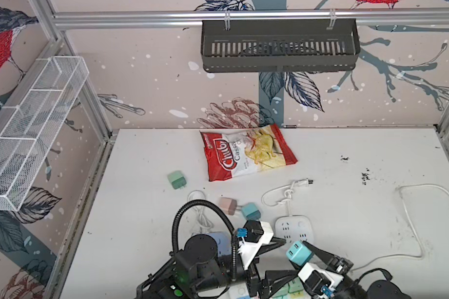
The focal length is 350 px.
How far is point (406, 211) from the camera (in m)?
0.973
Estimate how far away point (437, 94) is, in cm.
117.5
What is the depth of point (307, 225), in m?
0.956
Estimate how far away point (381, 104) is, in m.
1.213
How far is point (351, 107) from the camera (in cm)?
121.9
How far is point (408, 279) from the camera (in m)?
0.913
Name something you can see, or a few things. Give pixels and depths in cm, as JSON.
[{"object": "red chips bag", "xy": [228, 154], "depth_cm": 109.9}, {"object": "white socket cable with plug", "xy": [274, 196], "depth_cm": 105.4}]
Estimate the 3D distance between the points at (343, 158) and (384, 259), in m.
0.358
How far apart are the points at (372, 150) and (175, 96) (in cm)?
67.4
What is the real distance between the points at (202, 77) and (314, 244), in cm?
61.3
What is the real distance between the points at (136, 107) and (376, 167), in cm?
81.8
